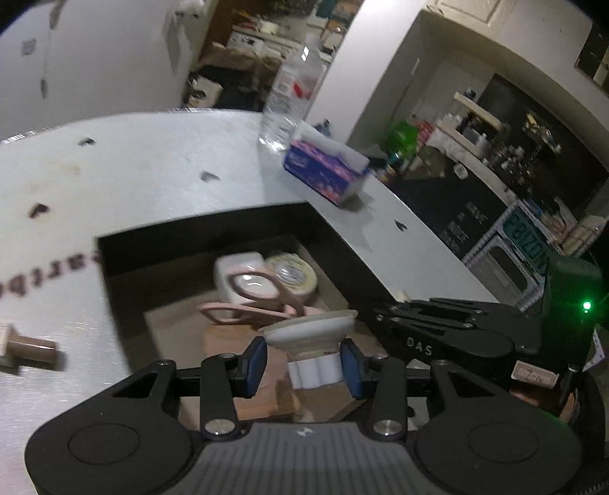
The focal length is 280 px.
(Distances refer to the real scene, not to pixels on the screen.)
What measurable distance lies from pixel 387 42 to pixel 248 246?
1707 millimetres

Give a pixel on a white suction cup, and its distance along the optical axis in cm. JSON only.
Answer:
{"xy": [310, 331], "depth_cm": 13.1}

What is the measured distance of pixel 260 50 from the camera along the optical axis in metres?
1.878

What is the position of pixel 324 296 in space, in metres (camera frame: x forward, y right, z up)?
(0.282, 0.021, -0.018)

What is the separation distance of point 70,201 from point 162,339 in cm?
21.0

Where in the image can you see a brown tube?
(31,348)

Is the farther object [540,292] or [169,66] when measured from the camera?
[540,292]

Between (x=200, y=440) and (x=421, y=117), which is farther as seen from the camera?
(x=421, y=117)

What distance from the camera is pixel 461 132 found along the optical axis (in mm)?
1211

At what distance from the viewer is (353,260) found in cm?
24.5

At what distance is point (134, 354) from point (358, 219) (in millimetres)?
353

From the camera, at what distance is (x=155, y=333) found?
0.196m

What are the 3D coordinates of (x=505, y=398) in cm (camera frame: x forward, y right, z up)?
(6.1, 5.8, -3.5)

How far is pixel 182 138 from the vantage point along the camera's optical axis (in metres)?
0.394

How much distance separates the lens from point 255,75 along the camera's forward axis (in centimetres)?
91.0

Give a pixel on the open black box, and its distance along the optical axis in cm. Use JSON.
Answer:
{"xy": [213, 225], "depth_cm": 21.9}

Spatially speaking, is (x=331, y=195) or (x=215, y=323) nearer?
(x=215, y=323)

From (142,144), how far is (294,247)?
0.976 ft

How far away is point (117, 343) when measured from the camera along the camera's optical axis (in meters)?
0.178

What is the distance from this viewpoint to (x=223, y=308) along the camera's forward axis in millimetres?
204
